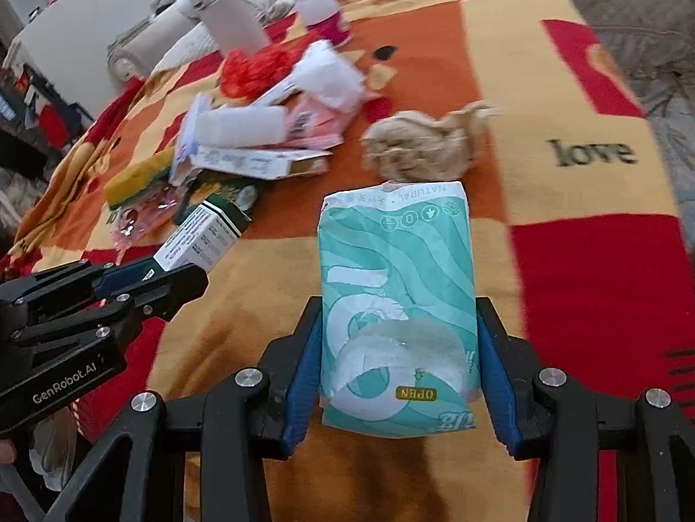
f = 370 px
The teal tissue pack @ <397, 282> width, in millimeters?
46

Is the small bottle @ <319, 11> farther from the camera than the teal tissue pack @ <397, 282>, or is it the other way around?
small bottle

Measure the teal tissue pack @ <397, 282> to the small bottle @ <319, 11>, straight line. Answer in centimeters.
38.3

